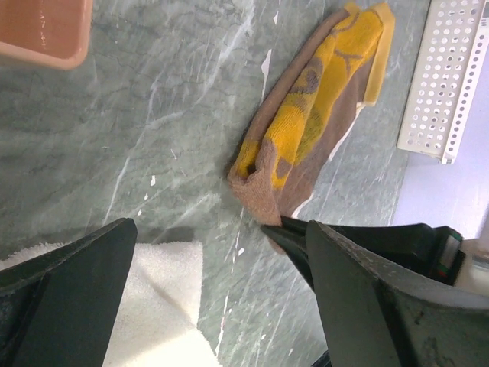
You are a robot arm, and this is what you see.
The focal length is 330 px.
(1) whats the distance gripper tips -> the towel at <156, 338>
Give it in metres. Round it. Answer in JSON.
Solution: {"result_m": 0.10}
